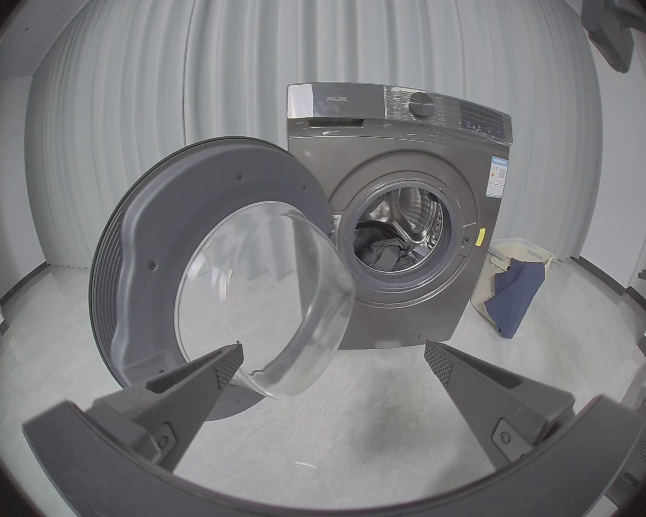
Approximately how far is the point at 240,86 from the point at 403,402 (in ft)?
4.676

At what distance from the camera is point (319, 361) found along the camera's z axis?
0.328 m

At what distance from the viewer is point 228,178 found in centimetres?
18.7

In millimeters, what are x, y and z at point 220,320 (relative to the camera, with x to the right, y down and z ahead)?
(-126, 77, 219)

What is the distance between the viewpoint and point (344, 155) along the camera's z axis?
39.4cm

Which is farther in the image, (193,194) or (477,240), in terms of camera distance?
(477,240)

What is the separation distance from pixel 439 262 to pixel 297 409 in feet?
2.041

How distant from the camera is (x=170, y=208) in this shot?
0.144 meters

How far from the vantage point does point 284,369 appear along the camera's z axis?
330 millimetres

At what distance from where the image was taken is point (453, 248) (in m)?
0.488

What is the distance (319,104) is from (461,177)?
1.253 feet

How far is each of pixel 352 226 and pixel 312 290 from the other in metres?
0.193

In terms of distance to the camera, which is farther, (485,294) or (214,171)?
(485,294)

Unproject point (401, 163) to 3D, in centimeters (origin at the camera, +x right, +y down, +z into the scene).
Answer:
(18.0, -22.0, 39.9)

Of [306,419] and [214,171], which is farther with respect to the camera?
[306,419]

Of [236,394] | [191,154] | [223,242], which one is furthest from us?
[236,394]

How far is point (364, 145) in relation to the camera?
378mm

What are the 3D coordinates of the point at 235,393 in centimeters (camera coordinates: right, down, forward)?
(-13.9, 21.6, 26.1)

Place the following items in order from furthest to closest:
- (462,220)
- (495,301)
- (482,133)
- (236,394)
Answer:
(495,301)
(462,220)
(482,133)
(236,394)

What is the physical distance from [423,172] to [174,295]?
51.8 cm

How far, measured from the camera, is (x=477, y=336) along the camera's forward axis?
0.688 meters

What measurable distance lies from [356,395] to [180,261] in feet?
2.090

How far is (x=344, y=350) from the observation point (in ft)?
2.353
